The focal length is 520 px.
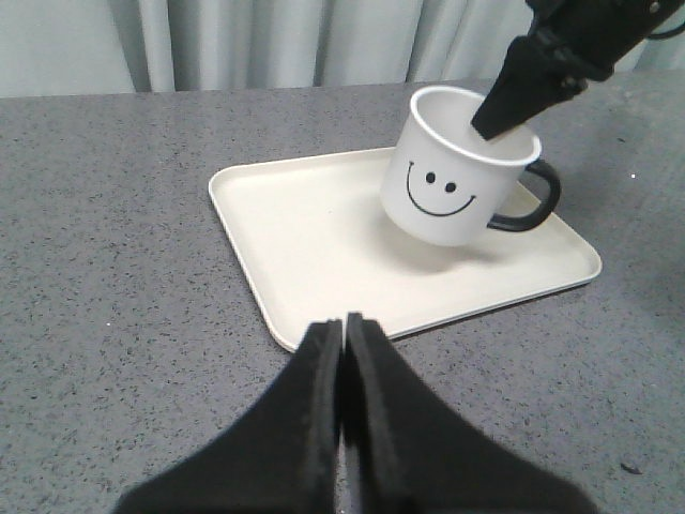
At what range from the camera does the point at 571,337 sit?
39.8 cm

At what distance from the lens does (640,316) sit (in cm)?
43.0

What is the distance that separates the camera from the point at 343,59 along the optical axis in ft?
2.244

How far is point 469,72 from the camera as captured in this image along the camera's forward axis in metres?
0.764

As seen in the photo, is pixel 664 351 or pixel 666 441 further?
pixel 664 351

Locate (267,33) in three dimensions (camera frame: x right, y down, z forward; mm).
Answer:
(-90, -236, 625)

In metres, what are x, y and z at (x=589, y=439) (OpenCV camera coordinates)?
(0.155, 0.130, 0.333)

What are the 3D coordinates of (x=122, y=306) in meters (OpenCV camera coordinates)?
(-0.147, 0.049, 0.353)

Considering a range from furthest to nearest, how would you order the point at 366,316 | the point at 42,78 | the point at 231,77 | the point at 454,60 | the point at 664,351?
the point at 454,60 → the point at 231,77 → the point at 42,78 → the point at 664,351 → the point at 366,316

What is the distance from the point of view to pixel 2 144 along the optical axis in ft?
1.530

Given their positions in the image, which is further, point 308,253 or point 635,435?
point 308,253

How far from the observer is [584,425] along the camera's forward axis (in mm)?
340

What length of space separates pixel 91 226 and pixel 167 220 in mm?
55

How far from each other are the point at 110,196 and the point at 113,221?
33 mm

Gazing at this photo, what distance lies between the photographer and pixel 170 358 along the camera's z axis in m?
0.329

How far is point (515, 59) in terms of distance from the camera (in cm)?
35.0

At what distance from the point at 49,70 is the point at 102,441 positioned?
0.399m

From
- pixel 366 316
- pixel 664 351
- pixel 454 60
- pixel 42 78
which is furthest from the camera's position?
pixel 454 60

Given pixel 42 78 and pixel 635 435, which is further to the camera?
pixel 42 78

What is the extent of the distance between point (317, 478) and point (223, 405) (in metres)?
0.266

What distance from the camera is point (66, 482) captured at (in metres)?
0.265

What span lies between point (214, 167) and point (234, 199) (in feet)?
0.179

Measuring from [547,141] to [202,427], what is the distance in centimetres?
52.9
